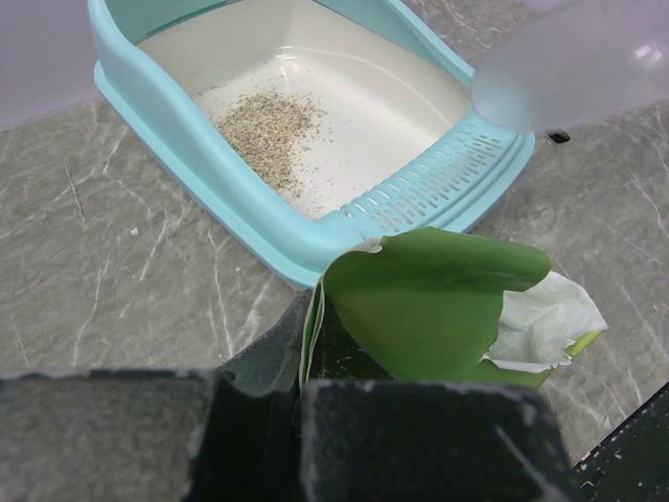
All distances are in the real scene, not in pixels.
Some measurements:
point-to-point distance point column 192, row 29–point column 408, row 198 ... 414 mm.
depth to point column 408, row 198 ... 354 mm.
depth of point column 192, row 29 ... 553 mm.
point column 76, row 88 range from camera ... 593 mm.
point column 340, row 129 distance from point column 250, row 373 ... 515 mm.
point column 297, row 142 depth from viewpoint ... 540 mm.
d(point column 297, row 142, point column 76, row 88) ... 346 mm.
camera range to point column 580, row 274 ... 433 mm.
